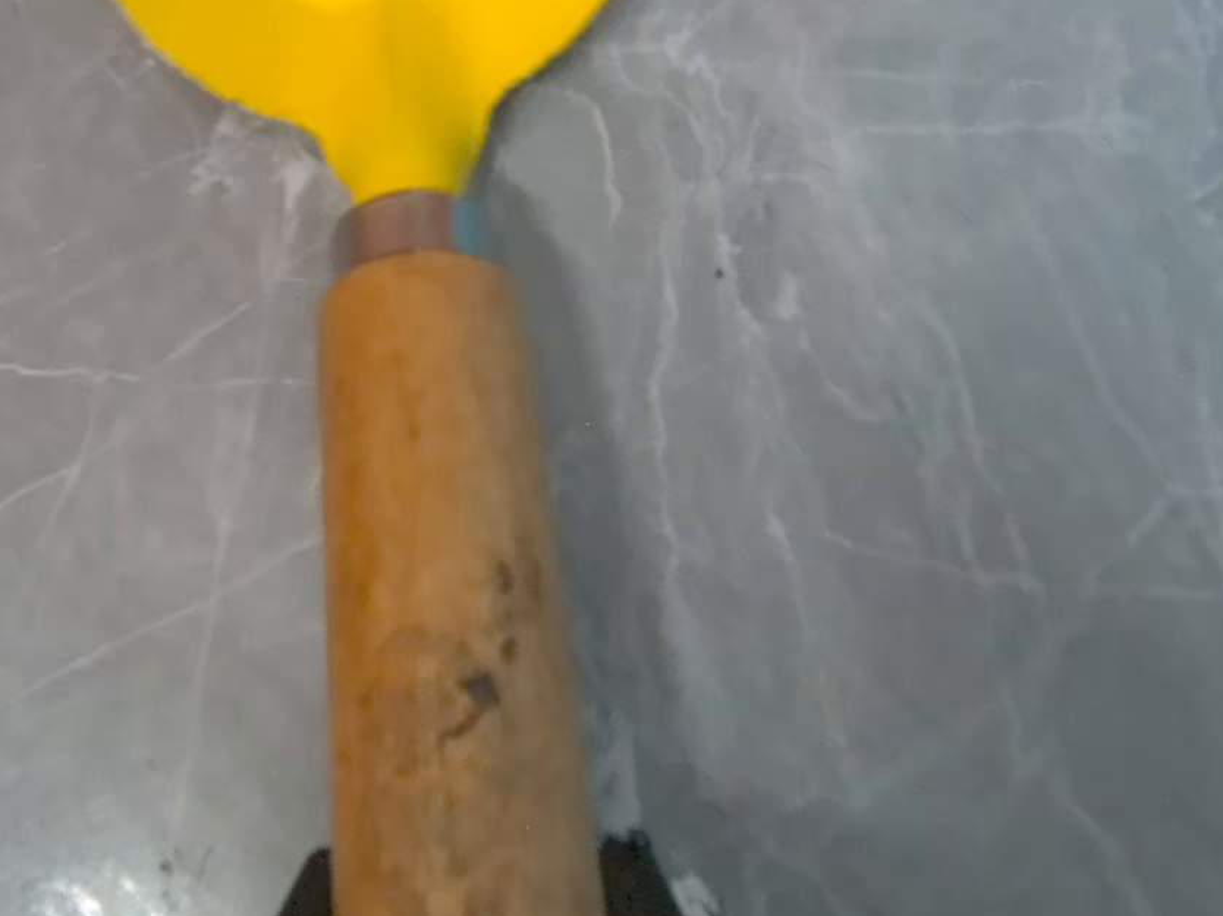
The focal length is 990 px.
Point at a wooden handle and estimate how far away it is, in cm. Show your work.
Pixel: (461, 858)
Endpoints: (333, 755), (582, 740)
Size in pixels = sqrt((582 - 333)^2 + (755 - 740)^2) = 249 px
True size ≈ 2.2 cm
Depth = focal length * true size / size in pixels = 990 * 2.2 / 249 = 8.7 cm
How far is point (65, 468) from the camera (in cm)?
11.6
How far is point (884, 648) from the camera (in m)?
0.11
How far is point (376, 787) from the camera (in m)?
0.08
